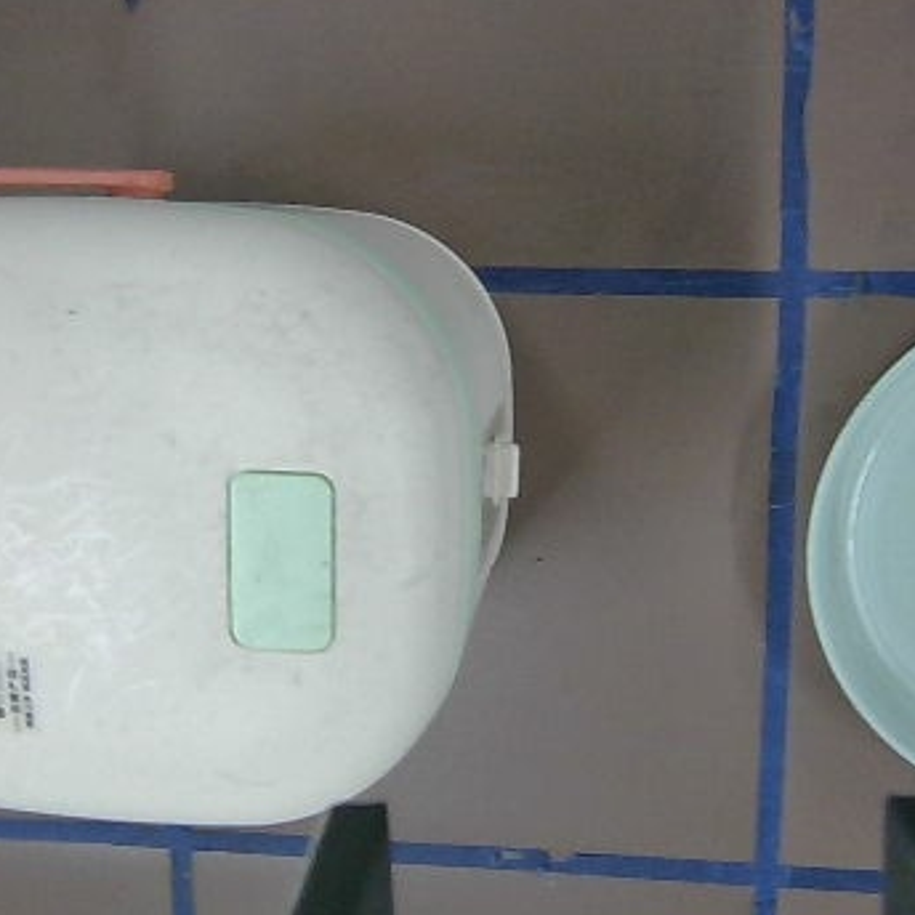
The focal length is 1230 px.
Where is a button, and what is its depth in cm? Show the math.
Location: (280, 512)
Endpoints: (281, 474), (281, 650)
Apparent size = 650 - 474 = 176 px
Physical size ≈ 4.4 cm
Distance = focal length * physical size / apparent size = 1230 * 4.4 / 176 = 30.8 cm
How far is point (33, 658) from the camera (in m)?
0.305
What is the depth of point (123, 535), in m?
0.297
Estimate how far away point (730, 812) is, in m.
0.496
